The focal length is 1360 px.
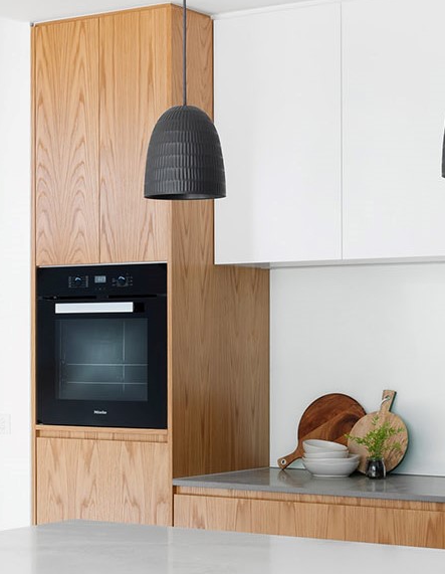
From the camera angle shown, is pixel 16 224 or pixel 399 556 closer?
pixel 399 556

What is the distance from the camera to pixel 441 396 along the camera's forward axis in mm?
4885

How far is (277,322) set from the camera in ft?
17.1

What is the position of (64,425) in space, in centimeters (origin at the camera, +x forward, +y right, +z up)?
(484, -56, -50)

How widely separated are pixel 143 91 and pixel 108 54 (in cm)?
21

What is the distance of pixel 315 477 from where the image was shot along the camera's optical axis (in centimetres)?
477

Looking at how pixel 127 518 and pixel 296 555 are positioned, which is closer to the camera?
pixel 296 555

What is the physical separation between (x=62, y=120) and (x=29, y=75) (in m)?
0.25

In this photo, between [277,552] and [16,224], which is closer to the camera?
[277,552]

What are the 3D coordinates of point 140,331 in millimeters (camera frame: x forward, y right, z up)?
(4690, -284, -153)

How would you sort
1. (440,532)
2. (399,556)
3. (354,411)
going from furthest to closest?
1. (354,411)
2. (440,532)
3. (399,556)

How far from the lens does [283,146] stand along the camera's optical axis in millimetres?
4740

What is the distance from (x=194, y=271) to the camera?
476cm

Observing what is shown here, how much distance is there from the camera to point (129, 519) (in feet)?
15.3

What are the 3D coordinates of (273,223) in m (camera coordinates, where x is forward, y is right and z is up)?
(4.75, 0.18, 0.22)

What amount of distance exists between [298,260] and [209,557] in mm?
2014

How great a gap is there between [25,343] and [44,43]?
1.09 metres

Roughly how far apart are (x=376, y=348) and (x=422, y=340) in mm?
182

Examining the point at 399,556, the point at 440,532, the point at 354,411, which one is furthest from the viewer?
the point at 354,411

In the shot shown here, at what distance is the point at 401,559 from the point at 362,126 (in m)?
2.10

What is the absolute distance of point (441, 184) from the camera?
14.6 feet

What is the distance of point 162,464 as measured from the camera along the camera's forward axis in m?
4.62

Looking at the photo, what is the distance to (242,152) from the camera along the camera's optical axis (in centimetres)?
482
